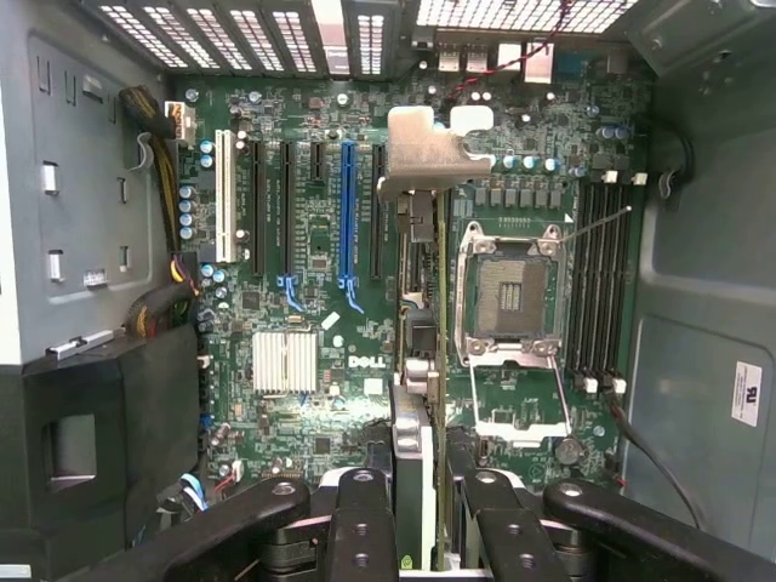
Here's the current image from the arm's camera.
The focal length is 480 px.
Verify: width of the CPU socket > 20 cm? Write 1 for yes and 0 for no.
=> 0
